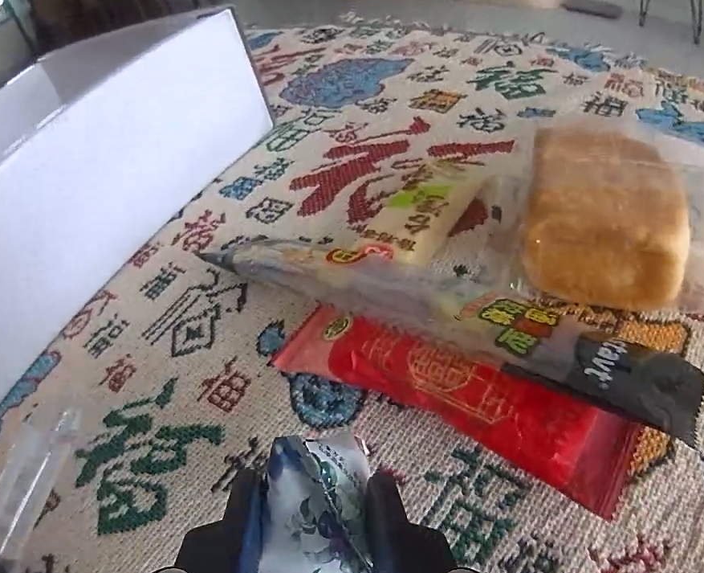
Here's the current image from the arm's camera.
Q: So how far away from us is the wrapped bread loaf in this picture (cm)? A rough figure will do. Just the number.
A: 16
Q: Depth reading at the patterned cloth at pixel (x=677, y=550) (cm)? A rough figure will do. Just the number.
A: 12
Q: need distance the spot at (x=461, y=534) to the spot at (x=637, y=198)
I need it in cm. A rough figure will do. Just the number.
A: 14
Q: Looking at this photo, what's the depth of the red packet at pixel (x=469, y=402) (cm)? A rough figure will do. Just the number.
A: 15
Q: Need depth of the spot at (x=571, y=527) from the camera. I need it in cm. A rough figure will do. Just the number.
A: 13
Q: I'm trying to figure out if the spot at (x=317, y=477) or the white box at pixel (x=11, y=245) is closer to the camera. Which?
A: spot at (x=317, y=477)
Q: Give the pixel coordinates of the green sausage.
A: not in this picture
